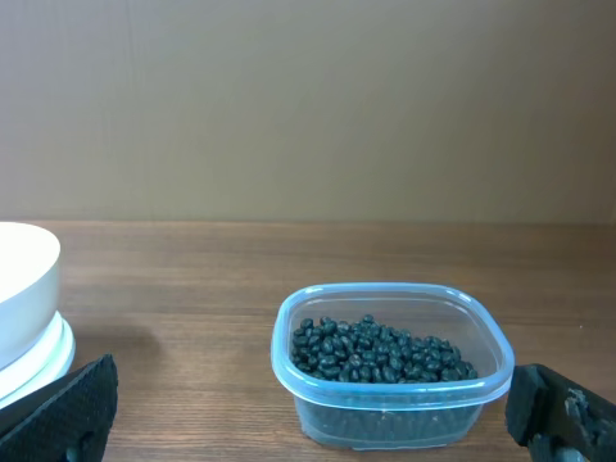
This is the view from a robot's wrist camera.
camera to the point at (86,188) distance pls
(A) 8 inches
(B) 14 inches
(C) 44 inches
(D) 24 inches
=> D
So how far away from us is the point at (376,71) in this picture?
(A) 13 inches
(B) 22 inches
=> B
What distance separates the point at (480,439) from the camera?
(A) 12 inches
(B) 7 inches
=> A
What is the depth value of the point at (268,207)?
(A) 25 inches
(B) 38 inches
=> A
Tell me the distance from the camera to the point at (213,182).
(A) 14 inches
(B) 24 inches
(C) 41 inches
=> B
I'd like the distance from the camera to the point at (330,408).
(A) 10 inches
(B) 2 inches
(C) 3 inches
(D) 6 inches
=> A
Estimate how far from the lens the point at (185,316) is.
(A) 8 inches
(B) 35 inches
(C) 17 inches
(D) 4 inches
=> C
